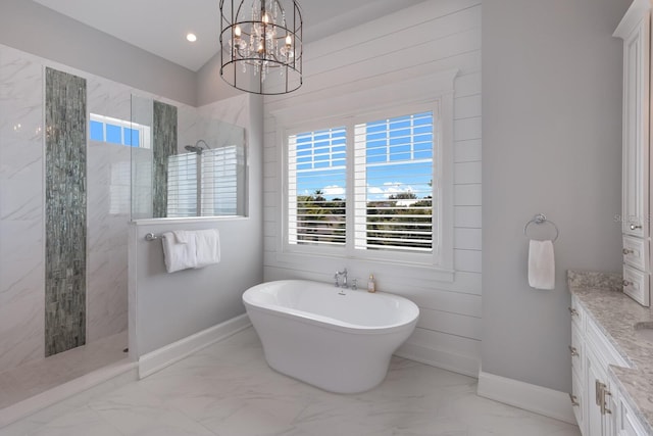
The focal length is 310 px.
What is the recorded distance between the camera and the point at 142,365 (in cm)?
235

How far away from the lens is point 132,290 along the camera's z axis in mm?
2338

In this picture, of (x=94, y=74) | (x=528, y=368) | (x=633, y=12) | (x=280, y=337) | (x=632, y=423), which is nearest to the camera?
(x=632, y=423)

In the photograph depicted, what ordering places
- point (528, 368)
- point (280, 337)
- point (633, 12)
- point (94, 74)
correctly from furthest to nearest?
point (94, 74) → point (280, 337) → point (528, 368) → point (633, 12)

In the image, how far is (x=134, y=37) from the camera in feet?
10.2

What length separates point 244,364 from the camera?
2543mm

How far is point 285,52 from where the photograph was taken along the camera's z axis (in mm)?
1850

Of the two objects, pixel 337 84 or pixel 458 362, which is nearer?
pixel 458 362

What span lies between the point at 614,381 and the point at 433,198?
5.63 ft

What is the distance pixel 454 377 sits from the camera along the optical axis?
7.66 ft

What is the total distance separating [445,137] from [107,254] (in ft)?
10.6

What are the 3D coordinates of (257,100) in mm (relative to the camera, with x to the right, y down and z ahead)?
(-747, -1273, 3398)

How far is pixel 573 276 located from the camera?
178 centimetres

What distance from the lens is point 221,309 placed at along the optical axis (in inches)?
121

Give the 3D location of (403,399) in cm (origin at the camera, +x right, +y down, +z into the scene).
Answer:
(51, 120, 206)

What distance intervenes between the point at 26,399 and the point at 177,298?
1025mm

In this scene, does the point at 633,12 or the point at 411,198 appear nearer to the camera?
the point at 633,12

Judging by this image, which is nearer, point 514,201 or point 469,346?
point 514,201

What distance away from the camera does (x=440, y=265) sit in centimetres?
245

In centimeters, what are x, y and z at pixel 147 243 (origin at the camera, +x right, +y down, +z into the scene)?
(-138, 20, 241)

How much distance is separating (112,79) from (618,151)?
13.2ft

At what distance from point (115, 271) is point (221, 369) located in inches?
60.9

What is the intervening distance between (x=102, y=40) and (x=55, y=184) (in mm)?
1436
